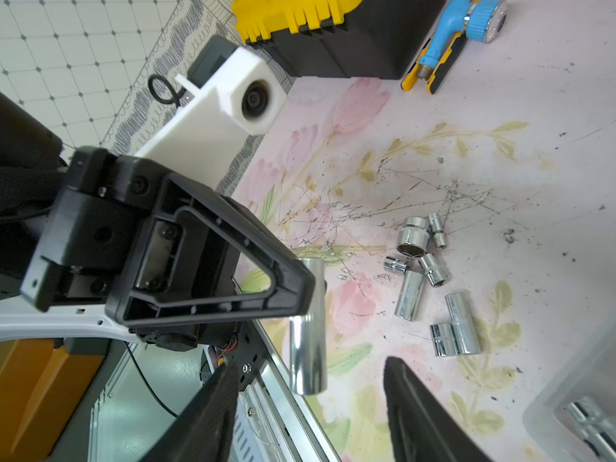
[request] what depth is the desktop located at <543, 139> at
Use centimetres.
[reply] 24.5
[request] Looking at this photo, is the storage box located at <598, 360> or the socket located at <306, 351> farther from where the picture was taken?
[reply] storage box
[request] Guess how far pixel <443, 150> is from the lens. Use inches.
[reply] 12.1
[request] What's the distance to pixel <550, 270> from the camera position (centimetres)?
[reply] 21.3
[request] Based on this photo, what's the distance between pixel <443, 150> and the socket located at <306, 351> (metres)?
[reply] 0.296
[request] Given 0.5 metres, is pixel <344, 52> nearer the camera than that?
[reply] Yep.
